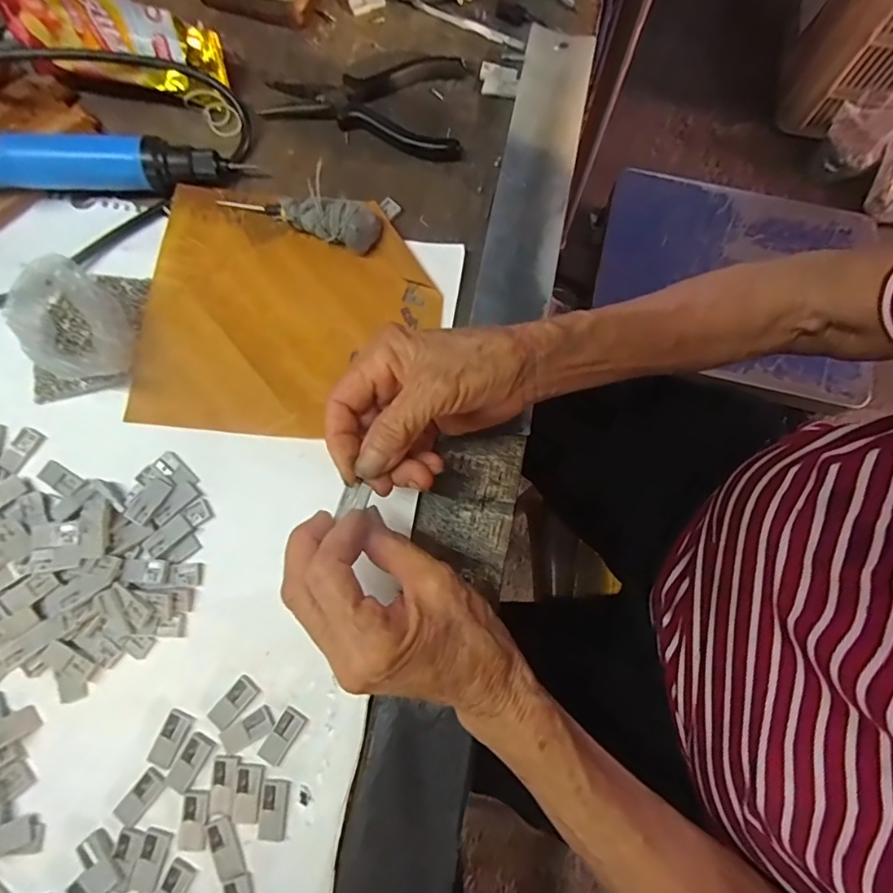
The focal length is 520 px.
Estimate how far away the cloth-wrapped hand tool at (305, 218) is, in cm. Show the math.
Edges: (218, 200), (368, 252)
Physical size across the view ~ 11.0 cm
Apparent size = sqrt((368 - 218)**2 + (252 - 200)**2) = 159 px
Depth = focal length * physical size / apparent size = 520 * 11.0 / 159 = 36.0 cm
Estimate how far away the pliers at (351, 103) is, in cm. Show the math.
Edges: (258, 113), (468, 71)
Physical size across the view ~ 16.2 cm
Apparent size = sqrt((468 - 258)**2 + (113 - 71)**2) = 214 px
Depth = focal length * physical size / apparent size = 520 * 16.2 / 214 = 39.4 cm
